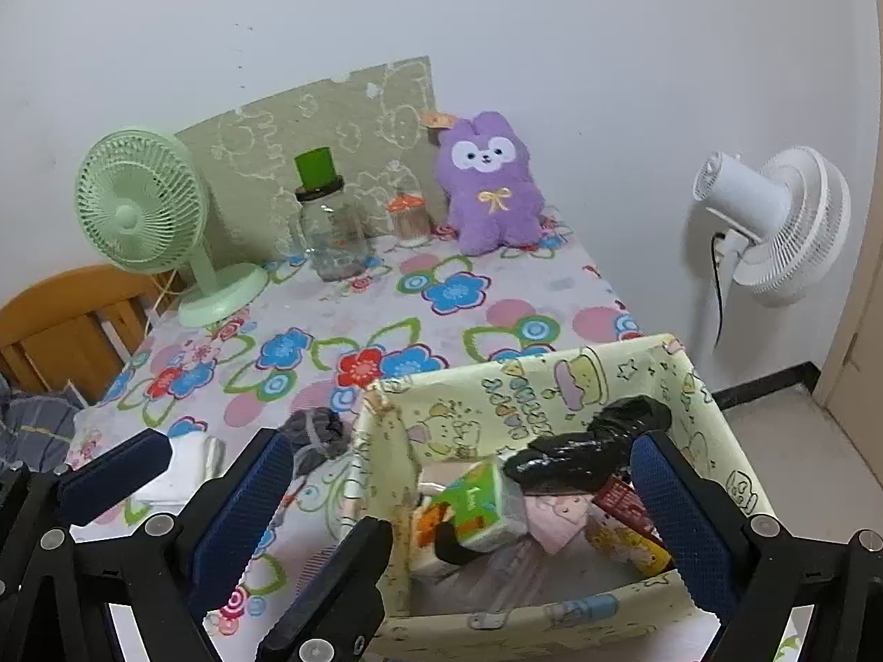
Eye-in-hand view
Which way across the photo must the green desk fan be dragged so that it reaches the purple plush rabbit? Answer right or left.
right
Considering only width, is the purple plush rabbit narrow enough to pass between fingers opened to 5 centimetres?
no
